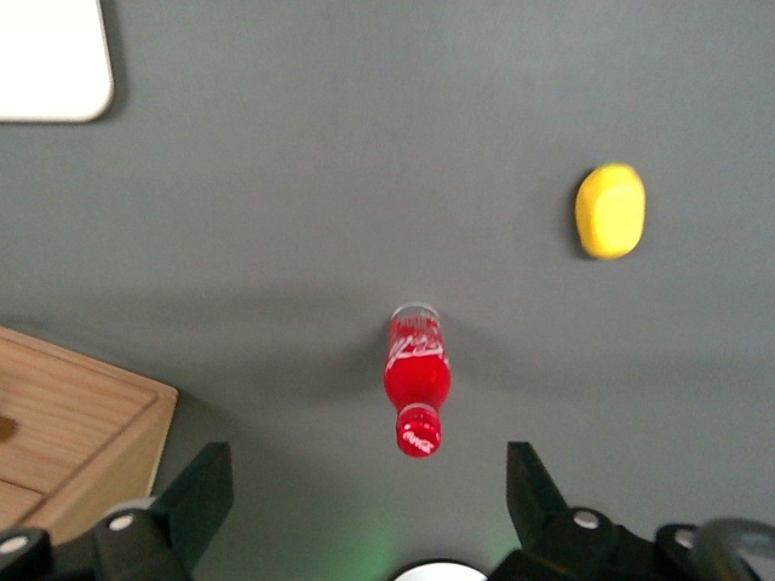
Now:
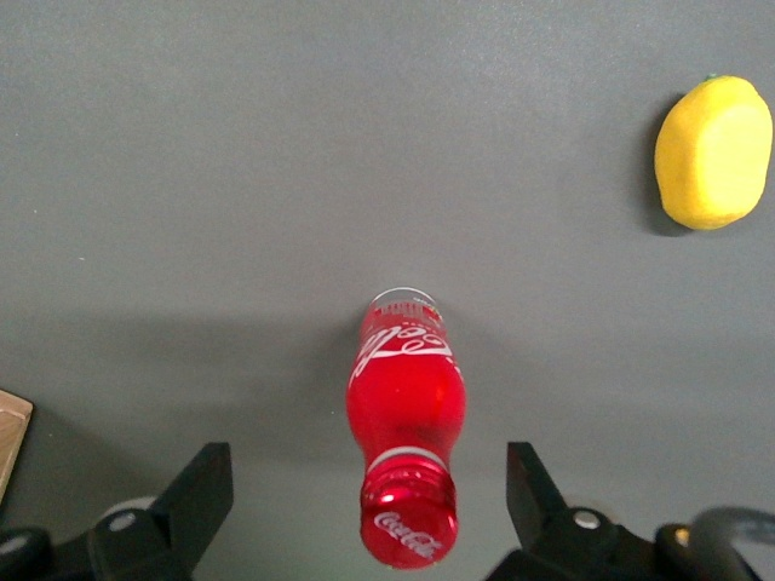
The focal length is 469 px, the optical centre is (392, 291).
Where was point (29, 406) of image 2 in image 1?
[176, 390]
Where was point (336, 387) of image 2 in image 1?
[372, 368]
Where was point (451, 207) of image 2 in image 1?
[441, 250]
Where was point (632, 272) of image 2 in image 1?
[565, 286]
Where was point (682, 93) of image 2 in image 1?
[589, 170]
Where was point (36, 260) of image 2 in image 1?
[177, 296]
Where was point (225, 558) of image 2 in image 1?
[304, 482]
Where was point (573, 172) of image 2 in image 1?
[521, 223]
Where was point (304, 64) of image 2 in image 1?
[342, 166]
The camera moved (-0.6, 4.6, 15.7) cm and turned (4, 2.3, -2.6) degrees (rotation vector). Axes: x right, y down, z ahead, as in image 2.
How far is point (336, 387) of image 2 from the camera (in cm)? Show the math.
Same point in image 1: (372, 368)
Lens distortion: small
Corrected for the turn = (372, 368) rotated by (-4, -2.3, 2.6) degrees = (348, 401)
Parallax in y = 401 - 387 = 14 px
Pixels from centre = 401 - 291 = 110 px
Depth = (focal length * move down - pixels from centre * move ahead) / parallax = (469 * 4.6 - 110 * 15.7) / 14 = (2157.4 - 1727) / 14 = 430.4 / 14 = 30.7 cm
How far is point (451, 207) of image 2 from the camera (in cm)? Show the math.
Same point in image 1: (441, 250)
Lens distortion: small
Corrected for the turn = (441, 250) rotated by (-4, -2.3, 2.6) degrees = (423, 285)
Parallax in y = 285 - 207 = 78 px
Pixels from centre = 285 - 291 = -6 px
Depth = (focal length * move down - pixels from centre * move ahead) / parallax = (469 * 4.6 - (-6) * 15.7) / 78 = (2157.4 - (-94.2)) / 78 = 2251.6 / 78 = 28.9 cm
